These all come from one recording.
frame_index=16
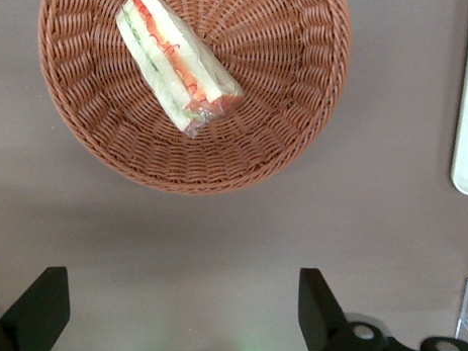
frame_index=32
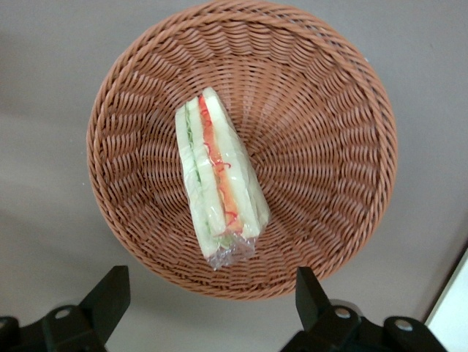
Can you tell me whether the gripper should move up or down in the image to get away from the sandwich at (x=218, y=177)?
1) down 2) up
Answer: 1)
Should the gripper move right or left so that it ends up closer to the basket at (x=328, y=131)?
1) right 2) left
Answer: 1)
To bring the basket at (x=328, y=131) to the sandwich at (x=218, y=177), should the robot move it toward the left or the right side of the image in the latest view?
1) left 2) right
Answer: 1)
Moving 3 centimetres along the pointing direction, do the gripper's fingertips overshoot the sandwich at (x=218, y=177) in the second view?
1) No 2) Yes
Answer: 1)
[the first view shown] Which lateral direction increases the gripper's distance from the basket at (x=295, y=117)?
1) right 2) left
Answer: 2)
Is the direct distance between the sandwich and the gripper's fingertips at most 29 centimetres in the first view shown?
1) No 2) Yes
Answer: 2)
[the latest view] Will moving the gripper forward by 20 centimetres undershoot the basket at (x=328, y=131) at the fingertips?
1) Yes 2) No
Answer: 2)
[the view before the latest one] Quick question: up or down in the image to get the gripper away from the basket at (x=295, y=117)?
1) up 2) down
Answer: 2)
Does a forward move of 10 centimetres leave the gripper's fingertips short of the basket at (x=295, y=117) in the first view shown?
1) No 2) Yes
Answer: 2)
